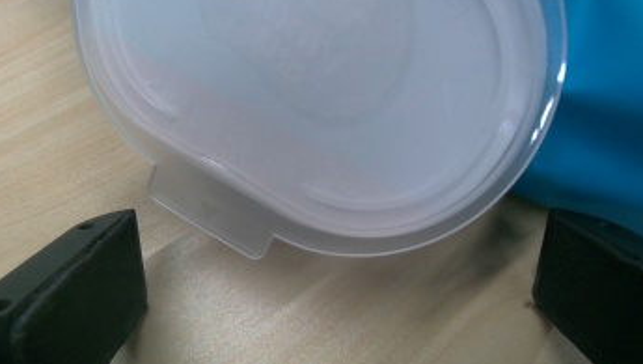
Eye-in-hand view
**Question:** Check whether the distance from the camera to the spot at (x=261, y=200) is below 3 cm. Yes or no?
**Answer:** No.

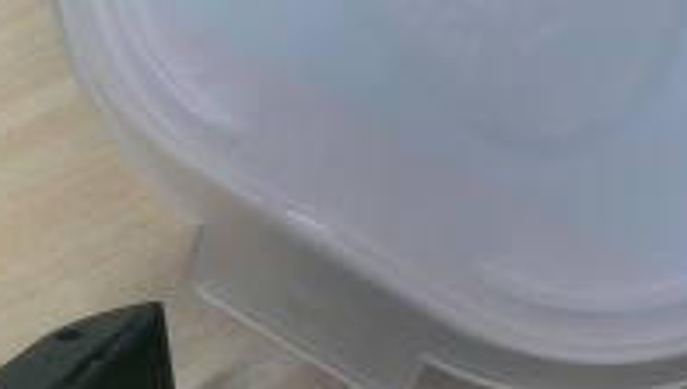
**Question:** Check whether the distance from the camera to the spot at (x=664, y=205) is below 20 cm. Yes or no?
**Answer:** Yes.

